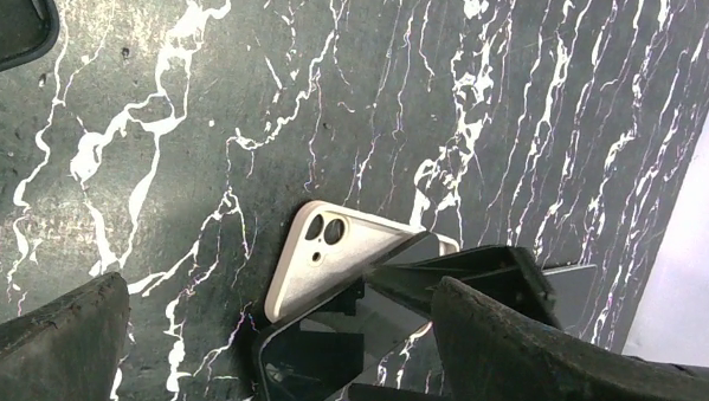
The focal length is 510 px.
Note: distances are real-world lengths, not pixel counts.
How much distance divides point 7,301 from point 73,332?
11.5 cm

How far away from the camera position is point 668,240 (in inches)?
29.56

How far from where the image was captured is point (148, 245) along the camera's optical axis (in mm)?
224

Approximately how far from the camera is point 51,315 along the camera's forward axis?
3.86 inches

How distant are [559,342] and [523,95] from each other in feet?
1.113

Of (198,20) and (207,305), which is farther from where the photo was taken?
(207,305)

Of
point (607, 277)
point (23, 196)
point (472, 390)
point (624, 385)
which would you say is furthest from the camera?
point (607, 277)

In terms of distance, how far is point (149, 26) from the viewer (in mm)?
203

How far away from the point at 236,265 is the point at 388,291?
0.267 ft

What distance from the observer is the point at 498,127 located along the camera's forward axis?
39.7cm

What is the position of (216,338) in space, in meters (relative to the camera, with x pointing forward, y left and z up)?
(0.262, 0.074, -0.074)

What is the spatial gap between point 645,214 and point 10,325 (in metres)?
0.707

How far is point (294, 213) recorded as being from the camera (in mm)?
281

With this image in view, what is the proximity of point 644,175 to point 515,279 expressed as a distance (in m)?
0.442

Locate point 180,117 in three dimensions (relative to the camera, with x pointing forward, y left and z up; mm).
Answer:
(221, 77, 37)

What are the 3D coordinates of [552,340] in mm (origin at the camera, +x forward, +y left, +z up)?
(100, -37, -26)

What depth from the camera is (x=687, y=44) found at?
0.605m

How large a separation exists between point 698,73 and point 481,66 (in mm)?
437

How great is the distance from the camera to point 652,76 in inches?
22.29

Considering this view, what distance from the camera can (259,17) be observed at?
0.237m

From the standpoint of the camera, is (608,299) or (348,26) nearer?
(348,26)

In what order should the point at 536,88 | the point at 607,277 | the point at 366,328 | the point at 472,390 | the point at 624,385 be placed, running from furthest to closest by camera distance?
the point at 607,277 → the point at 536,88 → the point at 366,328 → the point at 472,390 → the point at 624,385

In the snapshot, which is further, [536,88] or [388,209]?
[536,88]
